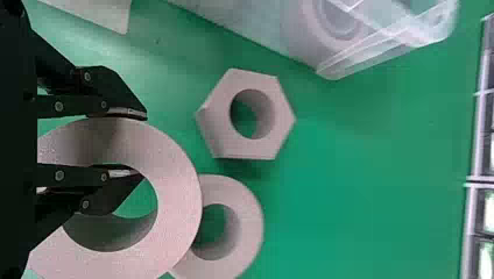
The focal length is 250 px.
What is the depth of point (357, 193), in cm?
35.0
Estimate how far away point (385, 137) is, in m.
0.377
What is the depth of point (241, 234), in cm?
23.6
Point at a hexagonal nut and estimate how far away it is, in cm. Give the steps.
Position in the image: (246, 86)
Opposite edges: (244, 158), (247, 71)
Apparent size = sqrt((247 - 244)**2 + (158 - 71)**2) = 87 px
Actual size ~ 8.6 cm
Depth = focal length * actual size / apparent size = 250 * 8.6 / 87 = 24.7 cm
